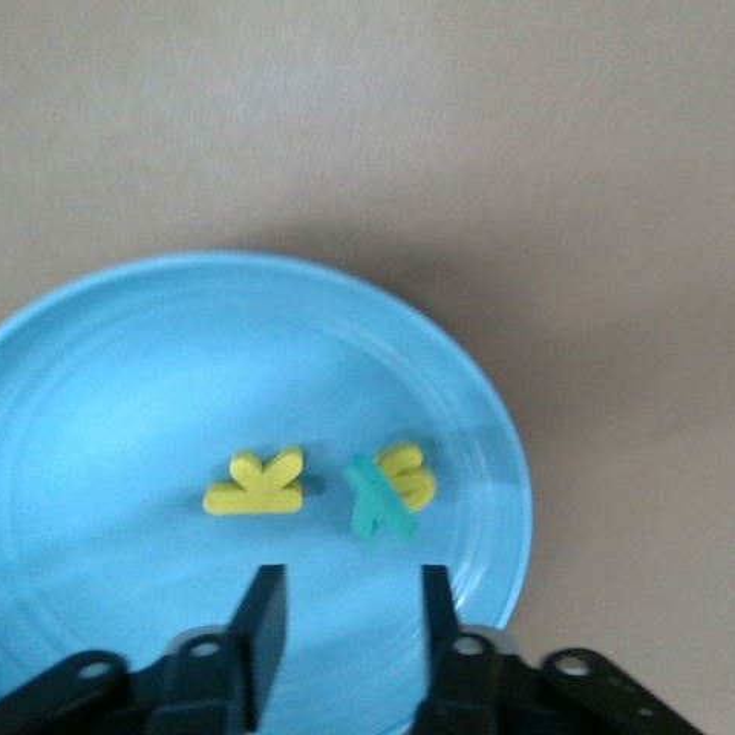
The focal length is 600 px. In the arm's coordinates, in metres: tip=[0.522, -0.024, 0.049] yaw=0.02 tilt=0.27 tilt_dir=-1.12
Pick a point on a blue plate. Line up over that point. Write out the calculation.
Blue plate: pixel (58, 536)
Going straight down, the gripper lands at: (343, 507)
Error right in the picture ≈ -0.096 m
Error up in the picture ≈ -0.002 m
Picture right, in the arm's axes = (cos(yaw), sin(yaw)) = (cos(0.02), sin(0.02)) = (1.000, 0.020)
Picture up, in the arm's axes = (-sin(yaw), cos(yaw)) = (-0.020, 1.000)
Move = error right × picture right + error up × picture up = -0.096 × (1.000, 0.020) + (-0.002) × (-0.020, 1.000) = (-0.096, -0.004) m
Target = tip + move = (0.522, -0.024) + (-0.096, -0.004) = (0.426, -0.028) m
Length of the move = √((-0.096)² + (-0.004)²) = 0.096 m
Lined up to begin with (within 0.02 m)? 0.096 ≥ 0.02, so no
